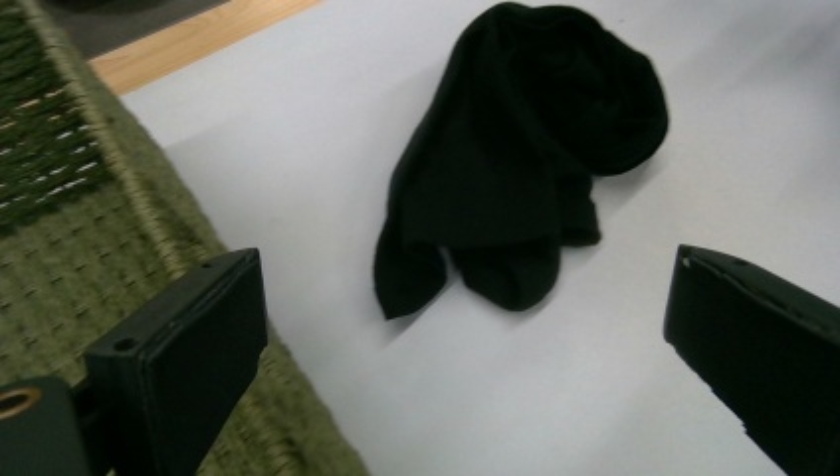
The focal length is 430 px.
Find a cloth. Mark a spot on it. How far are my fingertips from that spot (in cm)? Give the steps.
Where the fingertips would meet: at (456, 266), depth ≈ 11.4 cm
Cloth: at (516, 161), depth ≈ 24.8 cm
Ahead = object depth − fingertip depth = 24.8 − 11.4 = 13.4 cm
Right of the fingertips ≈ 4.5 cm
Down from the fingertips ≈ -5.2 cm
Distance = √(ahead² + right² + down²) = √(13.4² + 4.5² + (-5.2)²) = 15.1 cm
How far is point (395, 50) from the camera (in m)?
0.369
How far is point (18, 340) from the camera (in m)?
0.242
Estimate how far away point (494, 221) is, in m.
0.237
